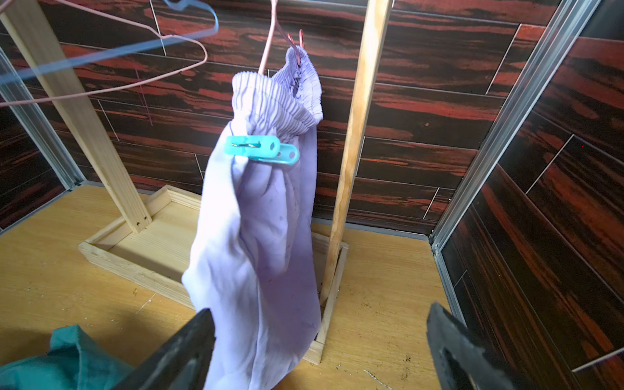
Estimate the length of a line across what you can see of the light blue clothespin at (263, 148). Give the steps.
Actual size ≈ 5.2 cm
Edge pixels: (225, 144), (299, 152)
Size in the image = √((299 - 225)² + (152 - 144)²) = 74 px
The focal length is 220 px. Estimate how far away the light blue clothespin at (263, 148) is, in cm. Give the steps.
Depth = focal length · actual size / size in the image = 220 · 5.2 / 74 = 15.5 cm
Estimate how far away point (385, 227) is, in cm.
67.2
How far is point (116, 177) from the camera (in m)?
0.496
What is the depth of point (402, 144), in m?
0.513
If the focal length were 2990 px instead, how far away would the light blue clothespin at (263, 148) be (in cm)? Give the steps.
Depth = focal length · actual size / size in the image = 2990 · 5.2 / 74 = 210.1 cm
